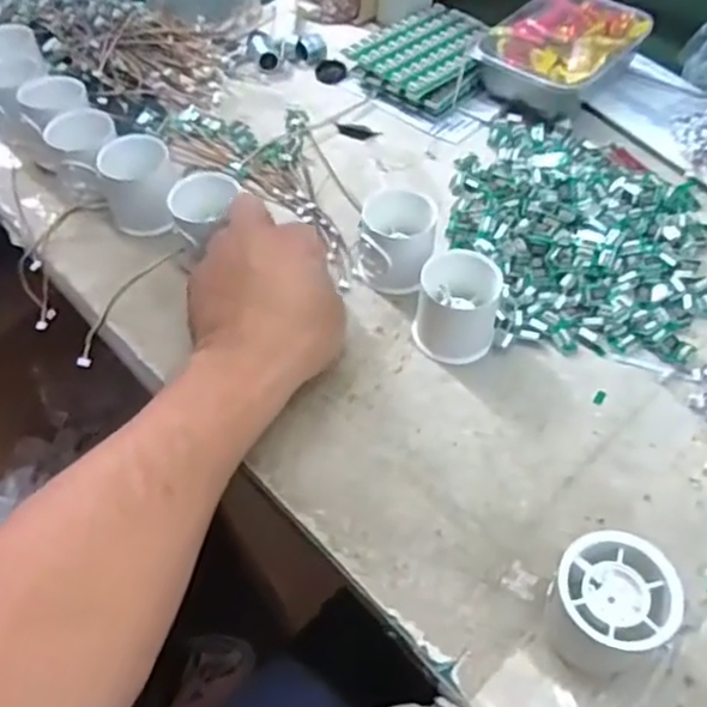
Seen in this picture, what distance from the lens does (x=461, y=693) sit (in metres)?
0.355

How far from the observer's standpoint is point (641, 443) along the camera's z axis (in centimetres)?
43.8

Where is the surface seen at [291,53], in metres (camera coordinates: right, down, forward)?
(-0.058, -0.282, 0.678)

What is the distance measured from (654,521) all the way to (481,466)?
0.101 m

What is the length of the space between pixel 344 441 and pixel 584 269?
0.696 feet

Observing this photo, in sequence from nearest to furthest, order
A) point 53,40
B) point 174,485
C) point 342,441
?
point 174,485 → point 342,441 → point 53,40

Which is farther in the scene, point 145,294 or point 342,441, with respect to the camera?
point 145,294

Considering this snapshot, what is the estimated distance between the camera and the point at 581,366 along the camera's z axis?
471mm

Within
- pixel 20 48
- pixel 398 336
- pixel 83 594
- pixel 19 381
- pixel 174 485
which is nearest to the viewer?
pixel 83 594

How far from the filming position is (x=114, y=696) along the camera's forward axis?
31.3 cm

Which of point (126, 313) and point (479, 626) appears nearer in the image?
point (479, 626)

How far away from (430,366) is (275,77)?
0.353m

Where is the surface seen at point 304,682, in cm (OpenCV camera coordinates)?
(-3.2, 22.0, 48.0)

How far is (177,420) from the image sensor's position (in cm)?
36.5

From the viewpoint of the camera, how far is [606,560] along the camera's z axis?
348 mm

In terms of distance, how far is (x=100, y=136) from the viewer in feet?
1.775

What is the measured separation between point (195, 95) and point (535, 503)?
1.513ft

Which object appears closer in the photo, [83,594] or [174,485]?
[83,594]

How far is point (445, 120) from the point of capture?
62.3cm

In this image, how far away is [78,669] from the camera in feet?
0.957

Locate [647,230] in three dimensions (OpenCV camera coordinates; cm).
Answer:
(21.4, -8.9, 52.0)

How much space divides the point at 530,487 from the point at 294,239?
202 mm

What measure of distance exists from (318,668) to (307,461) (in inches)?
6.12
